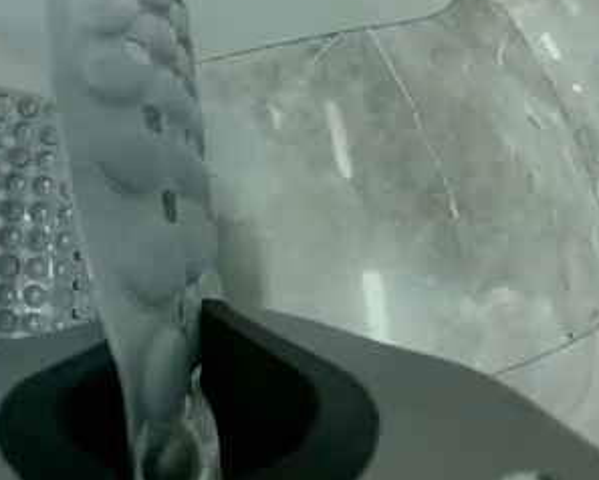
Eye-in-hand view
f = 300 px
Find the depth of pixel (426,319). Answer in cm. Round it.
Maybe 25 cm.

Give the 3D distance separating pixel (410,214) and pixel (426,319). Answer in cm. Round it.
Around 8 cm, point to point.

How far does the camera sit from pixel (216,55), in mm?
Roughly 274 mm.

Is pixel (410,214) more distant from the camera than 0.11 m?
yes

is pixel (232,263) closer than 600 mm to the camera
yes

